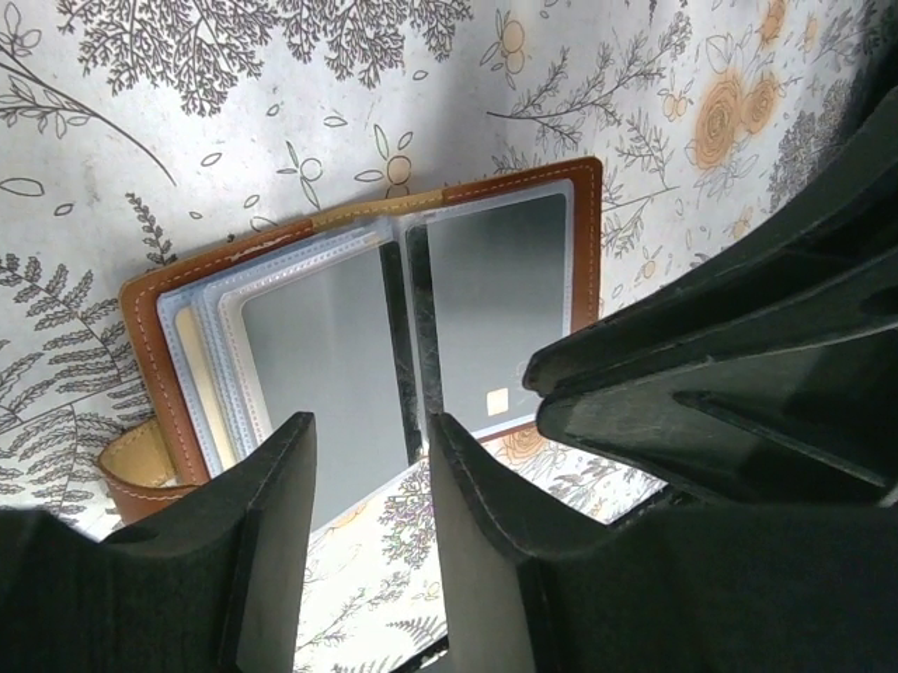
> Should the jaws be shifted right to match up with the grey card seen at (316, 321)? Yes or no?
No.
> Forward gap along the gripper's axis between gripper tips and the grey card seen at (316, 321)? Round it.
4 centimeters.
